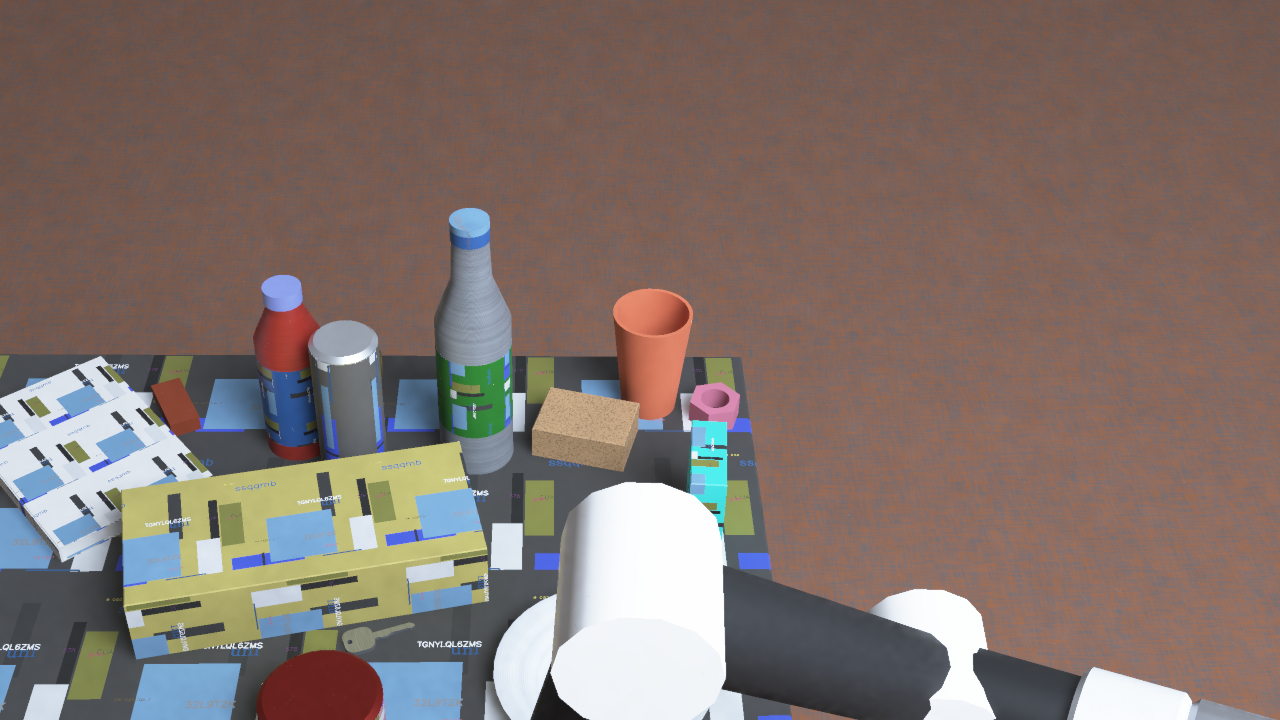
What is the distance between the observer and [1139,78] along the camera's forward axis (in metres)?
3.148

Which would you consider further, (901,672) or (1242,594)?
(1242,594)

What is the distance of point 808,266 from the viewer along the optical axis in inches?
103.32

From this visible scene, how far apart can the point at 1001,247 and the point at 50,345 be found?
1.505 metres

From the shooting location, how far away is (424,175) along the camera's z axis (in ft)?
9.144

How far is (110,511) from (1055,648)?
122.3 centimetres

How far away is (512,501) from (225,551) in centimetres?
23.8

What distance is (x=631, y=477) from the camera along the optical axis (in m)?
1.328

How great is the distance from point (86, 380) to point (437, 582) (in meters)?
0.396

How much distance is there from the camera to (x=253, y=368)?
4.648ft

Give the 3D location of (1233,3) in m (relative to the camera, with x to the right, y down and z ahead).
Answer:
(1.247, -0.749, 3.413)

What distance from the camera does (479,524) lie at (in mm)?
1200

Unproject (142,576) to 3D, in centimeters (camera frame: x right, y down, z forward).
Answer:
(-35.2, 15.3, 114.8)

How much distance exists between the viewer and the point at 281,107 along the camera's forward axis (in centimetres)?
294.2

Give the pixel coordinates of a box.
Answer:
(585,429)

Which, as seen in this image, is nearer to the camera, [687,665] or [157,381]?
[687,665]

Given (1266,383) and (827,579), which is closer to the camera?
(827,579)

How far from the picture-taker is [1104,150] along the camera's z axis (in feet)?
9.634
